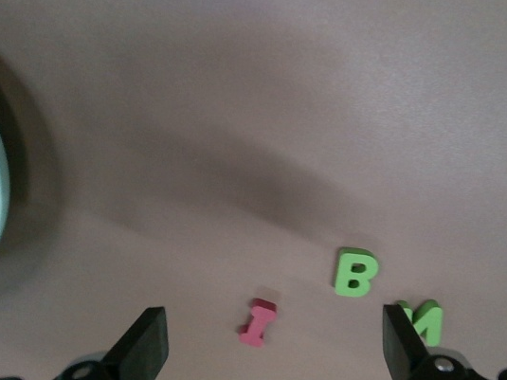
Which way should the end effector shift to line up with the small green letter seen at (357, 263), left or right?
right

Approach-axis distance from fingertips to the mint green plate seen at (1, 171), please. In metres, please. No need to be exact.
~0.04 m

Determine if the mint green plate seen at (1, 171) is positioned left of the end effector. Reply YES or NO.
YES

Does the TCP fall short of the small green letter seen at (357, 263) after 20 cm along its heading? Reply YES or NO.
NO

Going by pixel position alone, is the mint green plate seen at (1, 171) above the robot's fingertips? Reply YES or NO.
YES

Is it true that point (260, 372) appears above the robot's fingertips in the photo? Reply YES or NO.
NO

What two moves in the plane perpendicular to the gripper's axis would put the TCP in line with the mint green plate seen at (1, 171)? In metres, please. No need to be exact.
0.15 m to the left and 0.06 m up

